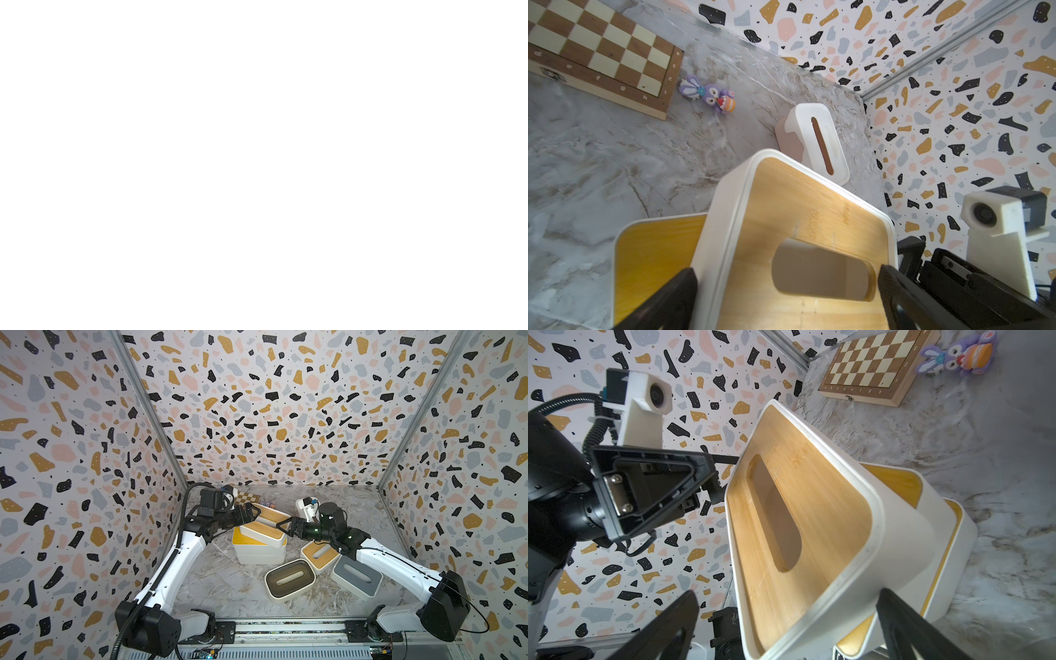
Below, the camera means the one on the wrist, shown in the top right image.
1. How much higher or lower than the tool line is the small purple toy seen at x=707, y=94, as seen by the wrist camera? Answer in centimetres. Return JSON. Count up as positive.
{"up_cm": 5.3}
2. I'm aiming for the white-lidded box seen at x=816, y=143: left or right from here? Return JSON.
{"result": "right"}
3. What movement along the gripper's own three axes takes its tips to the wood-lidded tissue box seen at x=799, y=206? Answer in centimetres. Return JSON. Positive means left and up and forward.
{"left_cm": -0.7, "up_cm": 1.4, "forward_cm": 3.6}
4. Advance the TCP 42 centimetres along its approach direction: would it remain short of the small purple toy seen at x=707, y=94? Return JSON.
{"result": false}
